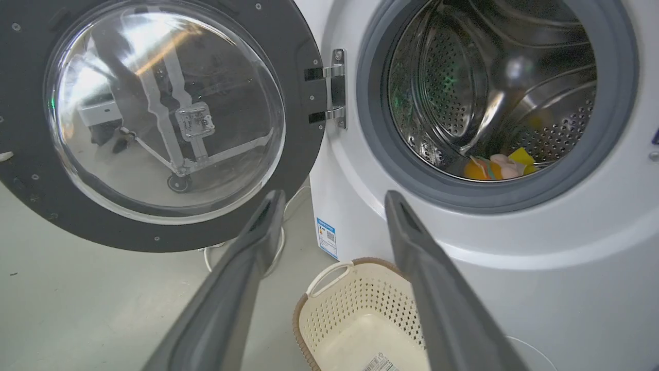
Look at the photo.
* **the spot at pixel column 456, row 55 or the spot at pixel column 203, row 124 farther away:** The spot at pixel column 456, row 55.
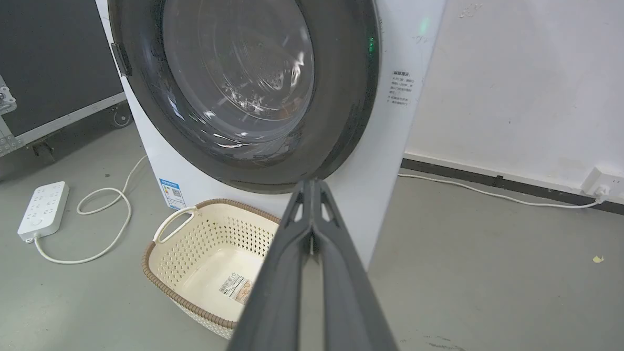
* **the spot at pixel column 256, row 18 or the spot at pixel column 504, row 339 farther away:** The spot at pixel column 504, row 339.
